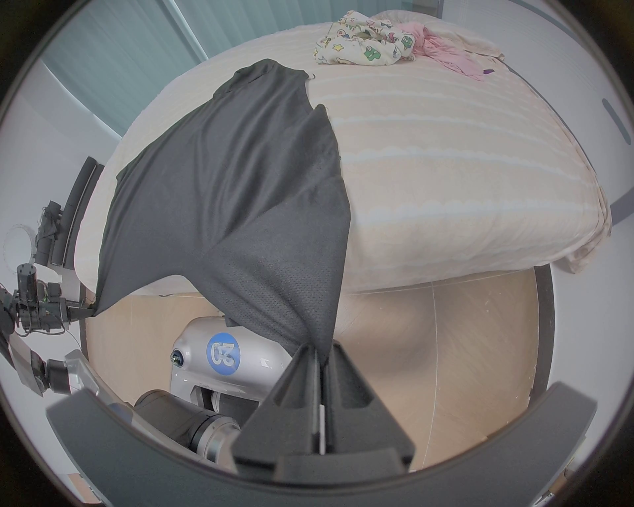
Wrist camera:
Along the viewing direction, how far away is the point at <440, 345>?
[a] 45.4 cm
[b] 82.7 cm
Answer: a
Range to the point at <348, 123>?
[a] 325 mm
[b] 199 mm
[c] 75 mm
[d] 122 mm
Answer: b
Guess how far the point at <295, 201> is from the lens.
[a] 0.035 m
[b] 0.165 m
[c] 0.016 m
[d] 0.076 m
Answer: b
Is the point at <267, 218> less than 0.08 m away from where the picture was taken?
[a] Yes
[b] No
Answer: b
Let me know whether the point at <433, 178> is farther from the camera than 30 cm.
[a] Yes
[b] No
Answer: b
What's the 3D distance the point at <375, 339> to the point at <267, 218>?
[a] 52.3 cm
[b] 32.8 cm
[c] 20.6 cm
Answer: a
